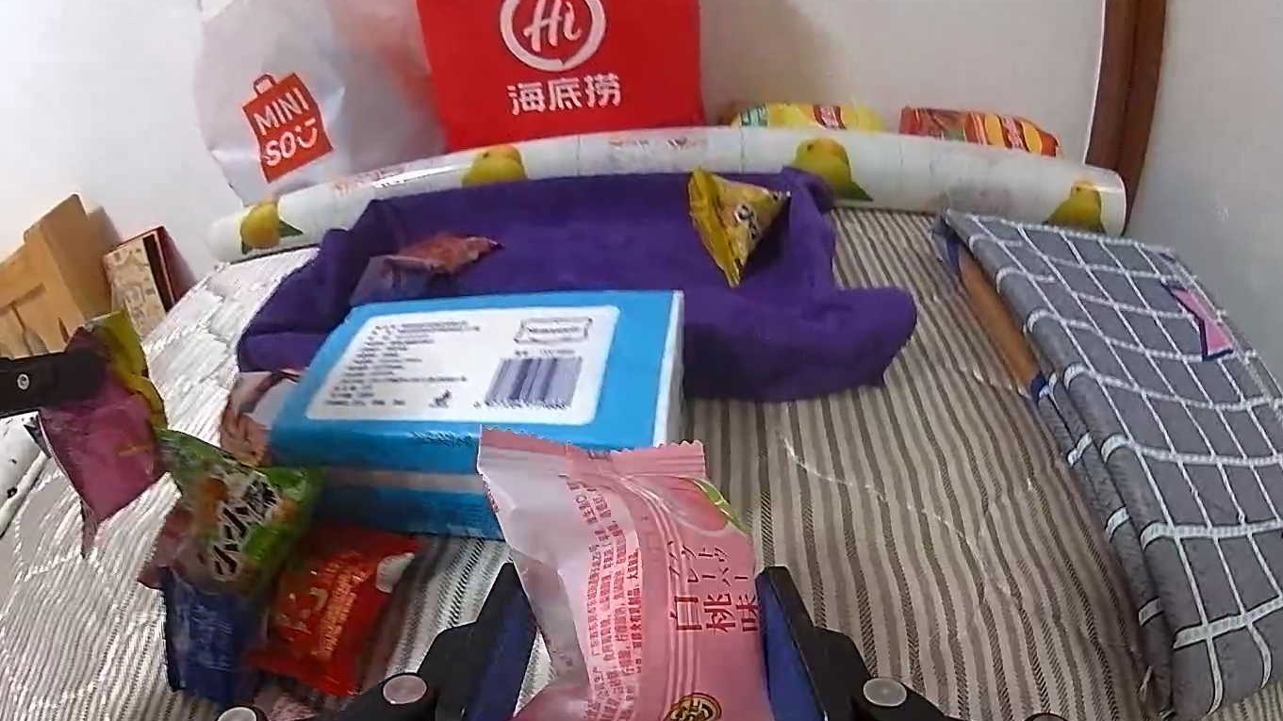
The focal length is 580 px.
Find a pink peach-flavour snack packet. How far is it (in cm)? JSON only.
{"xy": [631, 558], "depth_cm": 9.8}
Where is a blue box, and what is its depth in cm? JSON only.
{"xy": [395, 401], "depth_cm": 19.3}
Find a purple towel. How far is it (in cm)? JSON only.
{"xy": [787, 333], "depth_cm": 24.1}
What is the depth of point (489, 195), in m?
0.410
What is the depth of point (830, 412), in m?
0.259
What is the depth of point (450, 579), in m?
0.205
